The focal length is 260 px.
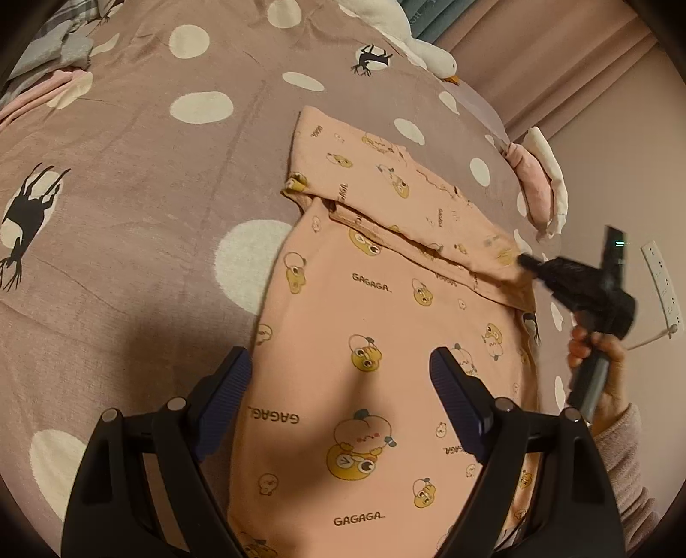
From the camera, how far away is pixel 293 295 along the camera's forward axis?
0.512 feet

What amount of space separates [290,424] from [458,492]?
16.0 centimetres

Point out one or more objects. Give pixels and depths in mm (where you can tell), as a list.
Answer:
- wall socket strip [663,283]
- mauve cover [129,180]: 129 mm
- pink garment [399,193]: 266 mm

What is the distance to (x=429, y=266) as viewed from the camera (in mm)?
245

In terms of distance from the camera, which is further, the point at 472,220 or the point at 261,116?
the point at 472,220

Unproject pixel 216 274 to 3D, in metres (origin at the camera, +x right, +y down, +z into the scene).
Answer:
(-0.075, -0.003, 0.143)

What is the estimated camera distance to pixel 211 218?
0.509 ft

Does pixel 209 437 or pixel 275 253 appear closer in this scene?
pixel 209 437

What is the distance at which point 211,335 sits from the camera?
127mm

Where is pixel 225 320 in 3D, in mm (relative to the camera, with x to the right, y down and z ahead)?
(-65, 23, 134)

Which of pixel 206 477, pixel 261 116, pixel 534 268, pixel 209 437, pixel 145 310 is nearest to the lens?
pixel 209 437

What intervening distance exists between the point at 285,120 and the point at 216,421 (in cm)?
27.9

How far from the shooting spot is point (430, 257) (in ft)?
0.833

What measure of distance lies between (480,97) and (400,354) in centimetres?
132.7

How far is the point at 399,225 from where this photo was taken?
0.230m

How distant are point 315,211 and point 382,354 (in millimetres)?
111

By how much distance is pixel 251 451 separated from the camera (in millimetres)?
103

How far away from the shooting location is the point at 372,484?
0.125m
